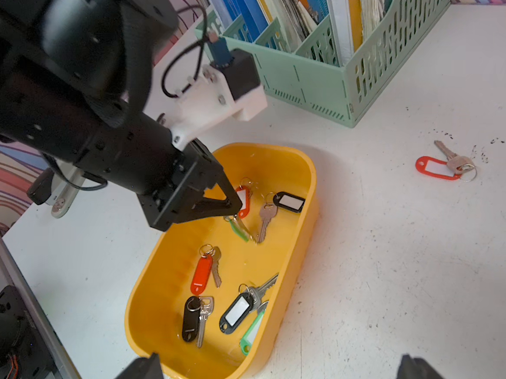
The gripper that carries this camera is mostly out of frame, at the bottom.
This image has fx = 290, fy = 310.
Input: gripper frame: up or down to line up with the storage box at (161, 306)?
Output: Down
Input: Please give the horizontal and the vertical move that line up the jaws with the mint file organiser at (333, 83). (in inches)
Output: Right by 2.2 inches, up by 2.2 inches
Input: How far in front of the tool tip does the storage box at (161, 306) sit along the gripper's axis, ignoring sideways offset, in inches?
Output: 7.9 inches
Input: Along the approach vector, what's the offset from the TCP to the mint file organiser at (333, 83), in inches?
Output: 12.9 inches
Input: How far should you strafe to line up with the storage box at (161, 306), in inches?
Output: Left by 5.9 inches
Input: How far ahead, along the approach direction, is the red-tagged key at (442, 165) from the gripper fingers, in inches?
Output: 10.3 inches
